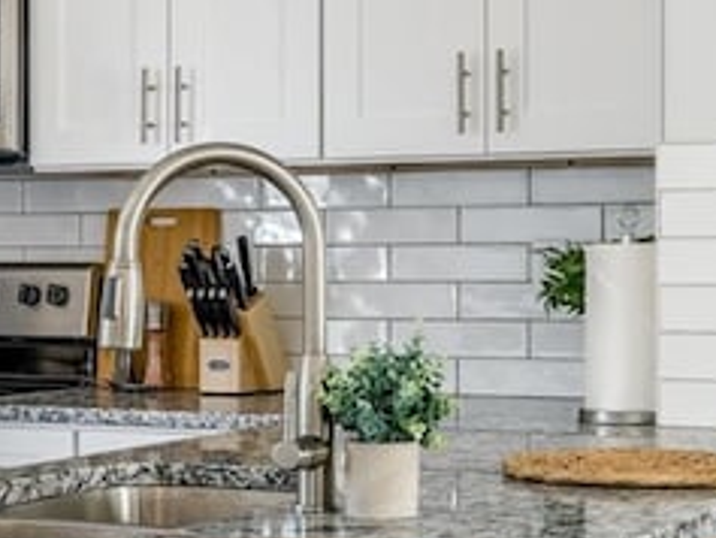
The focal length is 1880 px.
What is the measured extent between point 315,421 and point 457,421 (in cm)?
148

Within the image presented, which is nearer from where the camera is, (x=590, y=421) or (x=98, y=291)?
(x=590, y=421)

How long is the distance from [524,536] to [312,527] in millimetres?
208

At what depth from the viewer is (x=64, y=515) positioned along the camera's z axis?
8.04 feet

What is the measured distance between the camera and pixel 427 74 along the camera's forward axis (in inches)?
151

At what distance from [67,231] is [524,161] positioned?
46.4 inches

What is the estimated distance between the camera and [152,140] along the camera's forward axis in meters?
4.02

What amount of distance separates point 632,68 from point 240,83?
2.68 ft

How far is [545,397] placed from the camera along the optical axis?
4.12 meters

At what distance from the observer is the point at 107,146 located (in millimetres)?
4050

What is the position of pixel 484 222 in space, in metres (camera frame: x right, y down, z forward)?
(0.27, -0.10, 4.14)

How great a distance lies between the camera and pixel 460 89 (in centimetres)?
380

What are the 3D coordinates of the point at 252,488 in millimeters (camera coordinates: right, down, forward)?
(-137, 285, 2446)

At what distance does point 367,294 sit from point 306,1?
0.69m

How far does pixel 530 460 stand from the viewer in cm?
244

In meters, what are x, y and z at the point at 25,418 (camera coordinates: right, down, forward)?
(-0.66, 0.30, 3.72)

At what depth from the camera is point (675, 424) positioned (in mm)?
3278

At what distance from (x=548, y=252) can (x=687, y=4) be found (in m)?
0.82

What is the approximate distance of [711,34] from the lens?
10.7 ft
